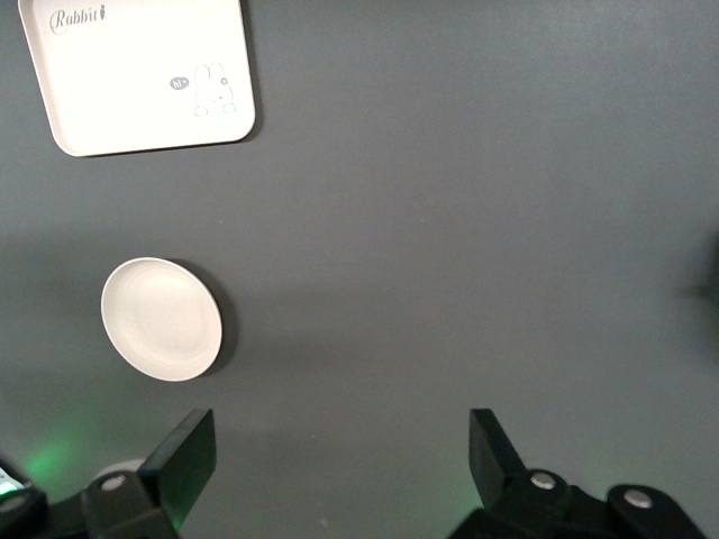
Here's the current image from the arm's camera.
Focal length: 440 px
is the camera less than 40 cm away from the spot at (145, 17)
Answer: no
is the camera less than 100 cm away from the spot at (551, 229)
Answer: yes
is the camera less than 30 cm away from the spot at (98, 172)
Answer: no
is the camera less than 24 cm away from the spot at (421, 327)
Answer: no
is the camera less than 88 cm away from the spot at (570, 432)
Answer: yes
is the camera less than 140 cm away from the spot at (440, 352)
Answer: yes
